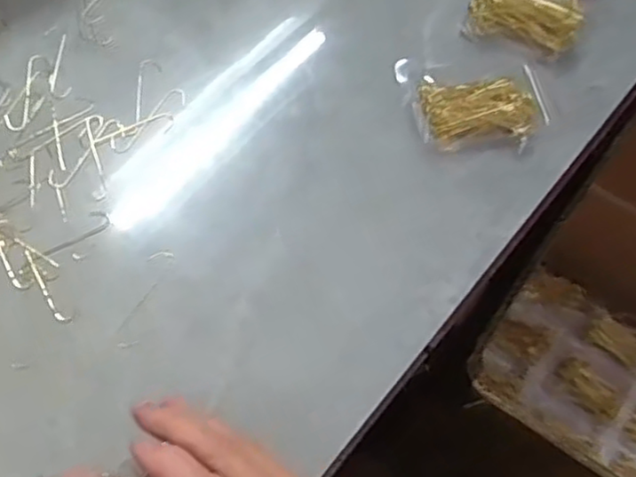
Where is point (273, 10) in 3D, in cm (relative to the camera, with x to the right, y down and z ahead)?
(-3.5, -16.7, 50.7)

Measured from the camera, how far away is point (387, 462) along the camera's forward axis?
2.108 feet

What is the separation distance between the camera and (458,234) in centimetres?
44.4

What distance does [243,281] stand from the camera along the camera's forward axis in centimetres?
39.8

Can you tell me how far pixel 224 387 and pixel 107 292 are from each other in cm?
8.9

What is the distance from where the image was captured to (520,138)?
1.558 ft

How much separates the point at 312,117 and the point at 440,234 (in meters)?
0.110

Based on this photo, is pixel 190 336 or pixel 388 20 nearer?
pixel 190 336

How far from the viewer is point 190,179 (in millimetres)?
426

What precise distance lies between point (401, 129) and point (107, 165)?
0.192 meters

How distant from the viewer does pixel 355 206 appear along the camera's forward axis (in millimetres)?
438

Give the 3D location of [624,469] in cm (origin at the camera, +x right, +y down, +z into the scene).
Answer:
(31.1, 24.1, 77.0)

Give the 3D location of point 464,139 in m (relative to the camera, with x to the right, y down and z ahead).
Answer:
(0.090, -0.063, 0.465)

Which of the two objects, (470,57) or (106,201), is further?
(470,57)

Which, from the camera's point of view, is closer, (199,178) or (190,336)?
(190,336)

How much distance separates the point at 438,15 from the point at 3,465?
41.6 cm

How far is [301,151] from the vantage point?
0.444 m

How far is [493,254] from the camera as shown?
440 millimetres

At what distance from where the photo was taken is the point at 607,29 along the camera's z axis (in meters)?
0.519

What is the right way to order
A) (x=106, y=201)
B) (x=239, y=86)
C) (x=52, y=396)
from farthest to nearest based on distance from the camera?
1. (x=239, y=86)
2. (x=106, y=201)
3. (x=52, y=396)

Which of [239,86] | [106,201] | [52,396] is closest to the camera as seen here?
[52,396]

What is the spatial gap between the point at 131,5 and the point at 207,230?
0.198 m

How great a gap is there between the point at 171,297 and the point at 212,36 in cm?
20.4
